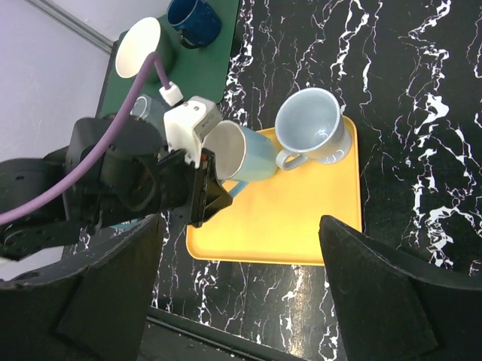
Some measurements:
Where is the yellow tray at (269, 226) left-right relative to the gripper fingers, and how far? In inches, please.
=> Right: 1.7 in.
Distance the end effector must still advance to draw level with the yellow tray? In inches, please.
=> 6.7 in.
